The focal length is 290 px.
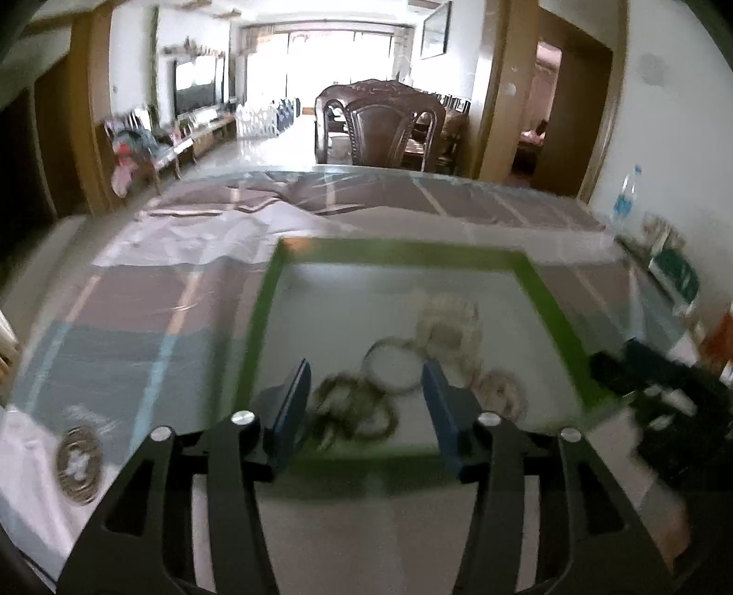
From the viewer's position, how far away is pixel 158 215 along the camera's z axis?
0.434 m

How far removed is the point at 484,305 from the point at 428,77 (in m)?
4.401

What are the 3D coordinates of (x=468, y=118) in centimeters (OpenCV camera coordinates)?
(88.6, -154.3, 201.9)

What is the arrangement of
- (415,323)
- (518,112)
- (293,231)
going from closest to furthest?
(415,323) → (293,231) → (518,112)

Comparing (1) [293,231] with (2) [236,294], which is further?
(1) [293,231]

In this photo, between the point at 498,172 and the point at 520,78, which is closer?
the point at 520,78

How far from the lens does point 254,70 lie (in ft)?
12.749

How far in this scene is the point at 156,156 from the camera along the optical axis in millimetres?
2020

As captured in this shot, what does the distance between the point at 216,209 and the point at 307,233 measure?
0.207m

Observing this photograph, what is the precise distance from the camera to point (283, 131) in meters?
4.106

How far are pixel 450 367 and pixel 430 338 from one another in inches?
1.40

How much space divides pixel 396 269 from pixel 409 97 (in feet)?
2.709

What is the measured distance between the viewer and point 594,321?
33.0cm

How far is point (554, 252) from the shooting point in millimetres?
451

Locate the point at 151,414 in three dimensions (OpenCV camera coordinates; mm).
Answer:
(-195, 108, 190)

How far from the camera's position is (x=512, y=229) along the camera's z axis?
45.7cm

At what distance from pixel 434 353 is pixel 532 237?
1.142 ft

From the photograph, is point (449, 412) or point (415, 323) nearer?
point (449, 412)

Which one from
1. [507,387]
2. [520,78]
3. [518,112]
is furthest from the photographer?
[518,112]

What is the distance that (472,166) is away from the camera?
6.774ft

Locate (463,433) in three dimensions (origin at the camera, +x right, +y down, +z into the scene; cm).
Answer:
(2.8, 4.0, 7.4)

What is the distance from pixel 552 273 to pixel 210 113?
499.2cm

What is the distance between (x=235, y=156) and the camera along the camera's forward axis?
3.153 m
